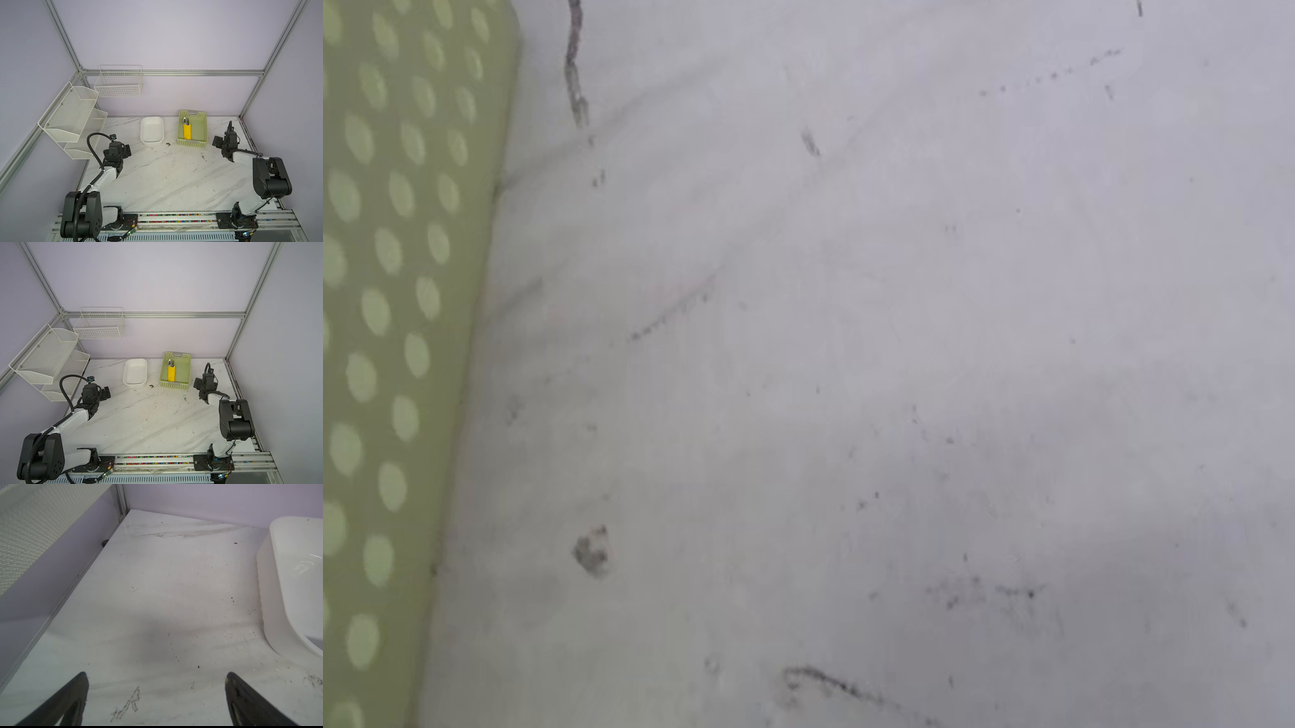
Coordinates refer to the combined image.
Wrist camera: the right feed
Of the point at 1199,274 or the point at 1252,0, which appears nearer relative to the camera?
the point at 1199,274

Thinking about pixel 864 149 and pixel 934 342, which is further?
pixel 864 149

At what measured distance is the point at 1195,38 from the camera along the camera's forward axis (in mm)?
242

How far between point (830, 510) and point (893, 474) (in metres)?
0.016

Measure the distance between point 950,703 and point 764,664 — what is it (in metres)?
0.038

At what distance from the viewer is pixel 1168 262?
204mm

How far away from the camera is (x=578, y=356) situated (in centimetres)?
21.8

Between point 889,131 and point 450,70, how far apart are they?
0.112 metres

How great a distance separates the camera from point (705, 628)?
177 mm

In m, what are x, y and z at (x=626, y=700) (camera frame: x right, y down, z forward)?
(-0.035, 0.063, 0.172)

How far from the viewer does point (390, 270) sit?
19.1cm

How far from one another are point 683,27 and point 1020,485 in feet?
0.589

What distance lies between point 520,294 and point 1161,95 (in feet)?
0.599

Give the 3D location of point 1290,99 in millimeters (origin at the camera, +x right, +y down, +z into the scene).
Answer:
(137, -70, 224)

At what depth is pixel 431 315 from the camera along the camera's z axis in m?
0.204

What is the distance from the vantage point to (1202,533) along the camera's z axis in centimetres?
16.7

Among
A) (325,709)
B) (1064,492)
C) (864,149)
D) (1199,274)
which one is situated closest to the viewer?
(325,709)

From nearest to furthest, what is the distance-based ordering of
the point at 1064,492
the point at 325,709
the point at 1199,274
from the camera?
the point at 325,709, the point at 1064,492, the point at 1199,274

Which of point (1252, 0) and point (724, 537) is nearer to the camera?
point (724, 537)

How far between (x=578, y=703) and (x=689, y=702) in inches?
0.88

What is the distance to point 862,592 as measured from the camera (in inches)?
6.88

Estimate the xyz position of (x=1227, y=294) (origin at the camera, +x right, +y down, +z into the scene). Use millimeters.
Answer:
(104, -16, 196)

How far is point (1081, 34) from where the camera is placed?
251 mm
